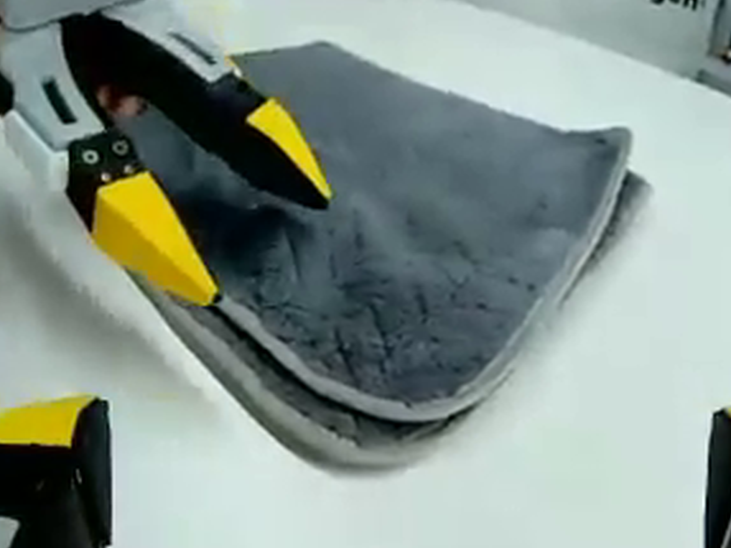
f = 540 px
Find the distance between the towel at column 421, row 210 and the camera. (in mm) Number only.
285

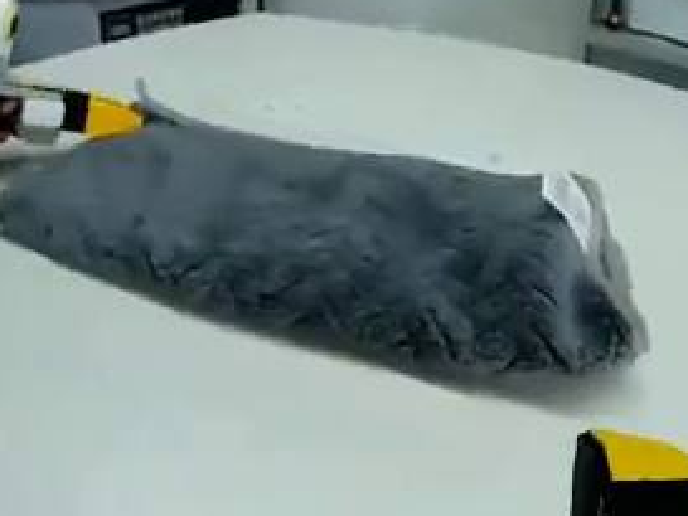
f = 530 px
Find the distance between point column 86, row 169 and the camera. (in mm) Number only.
315

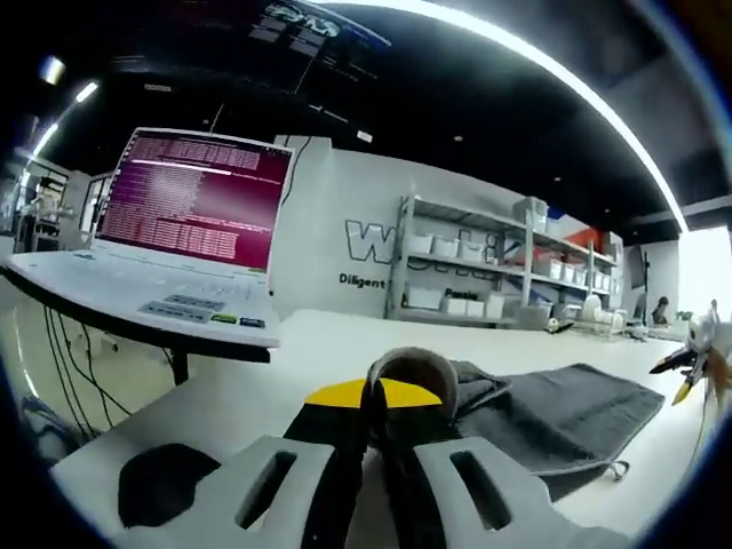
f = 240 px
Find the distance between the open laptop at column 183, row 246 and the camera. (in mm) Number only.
277

